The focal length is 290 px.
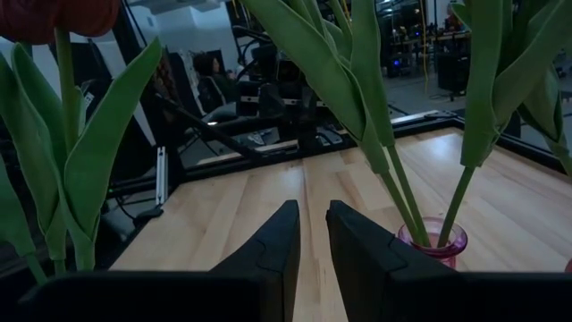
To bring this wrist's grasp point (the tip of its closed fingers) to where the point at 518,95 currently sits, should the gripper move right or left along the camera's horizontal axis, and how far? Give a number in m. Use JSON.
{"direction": "right", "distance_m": 0.081}

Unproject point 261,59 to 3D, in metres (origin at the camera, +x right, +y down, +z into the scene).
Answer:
(-0.054, -0.205, 0.578)

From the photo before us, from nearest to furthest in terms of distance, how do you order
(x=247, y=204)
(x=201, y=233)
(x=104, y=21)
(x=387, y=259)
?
1. (x=387, y=259)
2. (x=104, y=21)
3. (x=201, y=233)
4. (x=247, y=204)

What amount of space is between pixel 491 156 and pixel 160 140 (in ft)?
2.384

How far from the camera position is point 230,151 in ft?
2.985

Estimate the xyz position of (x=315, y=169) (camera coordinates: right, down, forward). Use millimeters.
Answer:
(60, 16, 658)

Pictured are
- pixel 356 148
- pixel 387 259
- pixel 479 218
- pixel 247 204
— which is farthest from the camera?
pixel 356 148

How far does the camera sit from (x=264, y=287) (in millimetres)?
38

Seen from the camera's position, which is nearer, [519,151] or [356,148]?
[519,151]

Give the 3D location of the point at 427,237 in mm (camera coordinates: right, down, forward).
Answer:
(75, 41, 156)

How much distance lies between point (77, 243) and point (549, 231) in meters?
0.446

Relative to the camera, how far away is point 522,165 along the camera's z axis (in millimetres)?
477

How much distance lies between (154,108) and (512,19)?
725 mm

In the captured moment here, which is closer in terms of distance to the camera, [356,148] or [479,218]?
[479,218]

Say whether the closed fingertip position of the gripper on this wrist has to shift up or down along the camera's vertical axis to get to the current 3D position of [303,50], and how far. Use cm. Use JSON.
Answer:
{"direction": "up", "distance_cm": 5.8}

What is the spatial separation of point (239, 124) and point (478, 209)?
0.857 m

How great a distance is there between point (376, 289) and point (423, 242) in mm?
109

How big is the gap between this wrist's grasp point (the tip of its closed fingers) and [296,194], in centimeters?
45.3

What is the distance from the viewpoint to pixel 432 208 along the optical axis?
42.2cm

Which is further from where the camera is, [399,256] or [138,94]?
[138,94]

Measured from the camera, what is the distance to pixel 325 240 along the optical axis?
0.409 m

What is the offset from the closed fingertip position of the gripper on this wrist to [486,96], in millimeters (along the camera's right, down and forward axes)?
(69, -45, 6)

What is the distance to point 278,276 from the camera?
56 mm

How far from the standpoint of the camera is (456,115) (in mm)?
722

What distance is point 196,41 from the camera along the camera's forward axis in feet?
18.710

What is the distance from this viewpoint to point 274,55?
57.2cm

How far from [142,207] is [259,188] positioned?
0.299 meters
